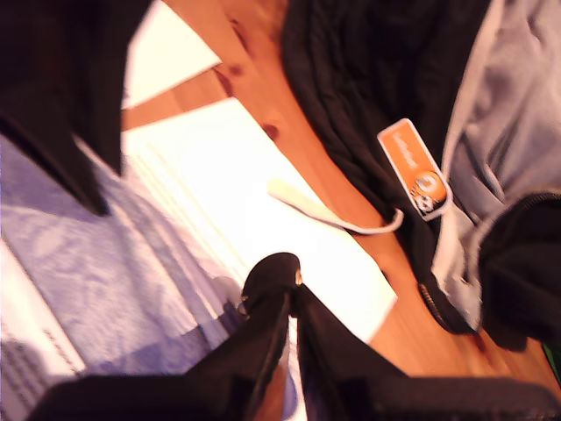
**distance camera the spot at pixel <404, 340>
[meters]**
about 0.301 meters

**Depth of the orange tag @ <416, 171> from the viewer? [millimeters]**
about 393 millimeters

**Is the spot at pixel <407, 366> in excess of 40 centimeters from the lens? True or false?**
false

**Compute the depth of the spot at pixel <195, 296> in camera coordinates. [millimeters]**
about 233 millimeters

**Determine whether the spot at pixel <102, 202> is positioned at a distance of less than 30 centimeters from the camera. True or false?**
true

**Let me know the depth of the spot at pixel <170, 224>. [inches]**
about 9.8 inches

